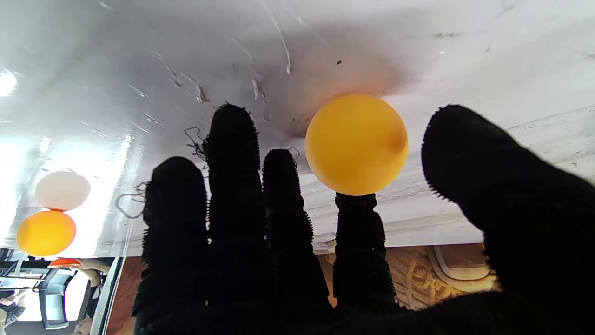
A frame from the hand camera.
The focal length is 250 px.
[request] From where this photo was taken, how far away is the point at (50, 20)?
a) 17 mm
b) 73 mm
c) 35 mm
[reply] b
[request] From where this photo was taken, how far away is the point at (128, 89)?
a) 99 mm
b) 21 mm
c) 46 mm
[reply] a
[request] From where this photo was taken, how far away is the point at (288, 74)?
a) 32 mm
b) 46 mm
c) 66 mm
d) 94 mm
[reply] d
